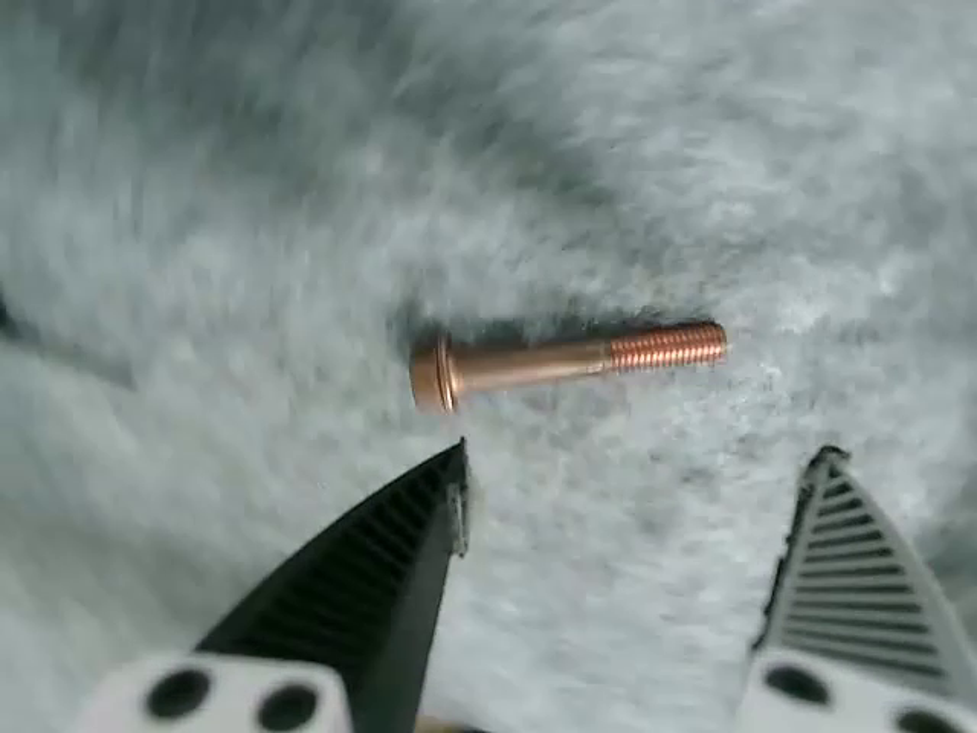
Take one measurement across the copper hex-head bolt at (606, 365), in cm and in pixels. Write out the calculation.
Actual size ≈ 7.3 cm
Edge pixels: (411, 376), (716, 360)
Apparent size = √((716 − 411)² + (376 − 360)²) = 305 px
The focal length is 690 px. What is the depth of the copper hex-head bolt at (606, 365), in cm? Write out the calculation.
Distance = focal length × actual size / apparent size = 690 × 7.3 / 305 = 16.5 cm
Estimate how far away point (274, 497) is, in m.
0.193
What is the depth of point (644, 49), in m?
0.139
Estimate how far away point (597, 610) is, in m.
0.204
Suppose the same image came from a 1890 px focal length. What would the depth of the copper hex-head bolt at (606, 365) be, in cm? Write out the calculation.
Distance = focal length × actual size / apparent size = 1890 × 7.3 / 305 = 45.2 cm
